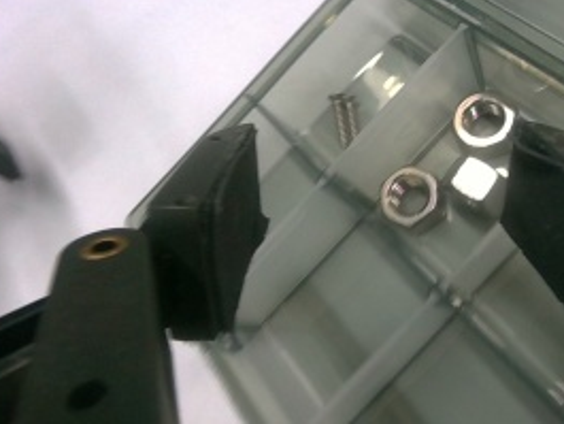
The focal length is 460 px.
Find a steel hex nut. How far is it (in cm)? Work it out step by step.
Position in the image: (475, 180)
Endpoints: (468, 204), (491, 166)
Span in pixels = √((491 - 468)² + (204 - 166)²) = 44 px
Real span ≈ 1.5 cm
Depth = focal length × real span / span in pixels = 460 × 1.5 / 44 = 15.7 cm
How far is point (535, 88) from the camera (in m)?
0.17
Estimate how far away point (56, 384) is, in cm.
5.1
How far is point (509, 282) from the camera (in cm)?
15.1
